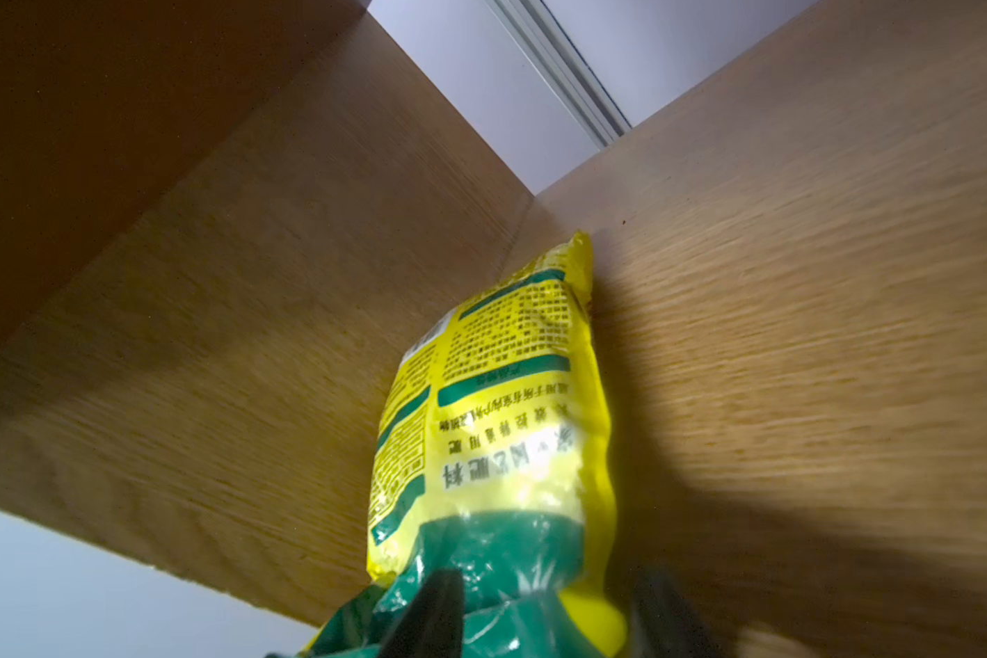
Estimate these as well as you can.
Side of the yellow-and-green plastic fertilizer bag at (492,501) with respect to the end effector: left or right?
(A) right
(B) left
(B)
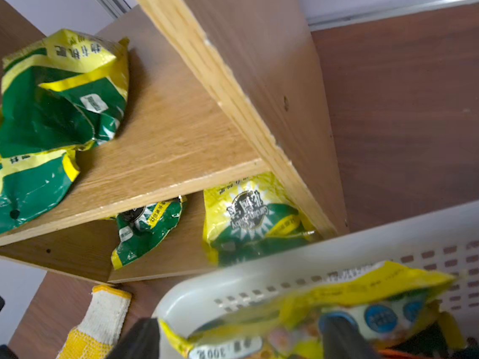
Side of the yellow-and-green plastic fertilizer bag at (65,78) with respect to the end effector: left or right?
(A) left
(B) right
(A)
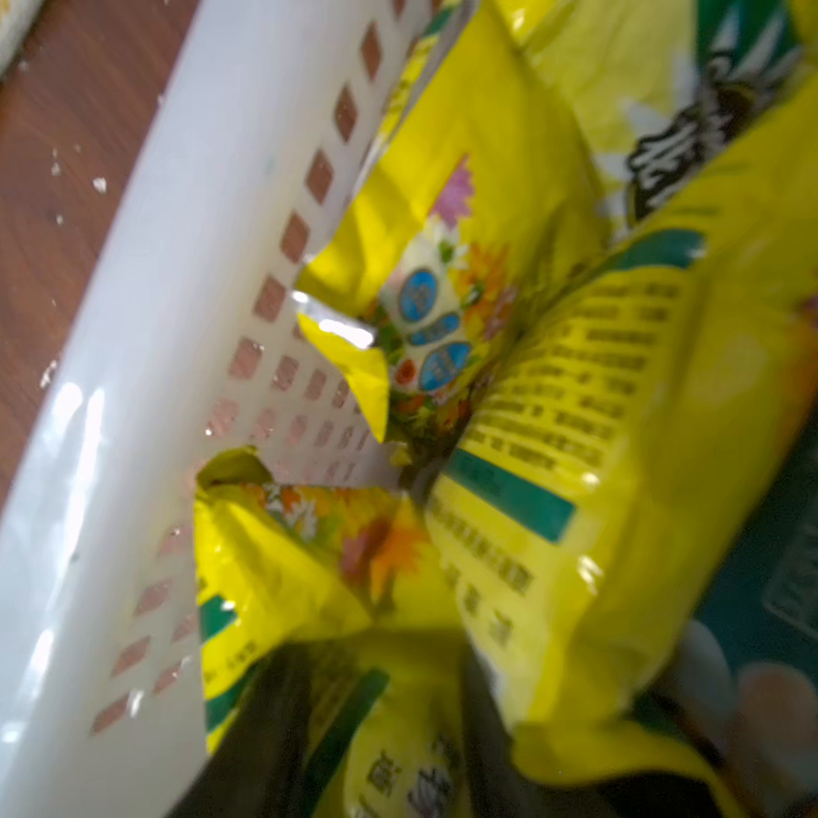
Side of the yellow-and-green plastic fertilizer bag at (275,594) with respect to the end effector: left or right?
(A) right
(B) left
(B)
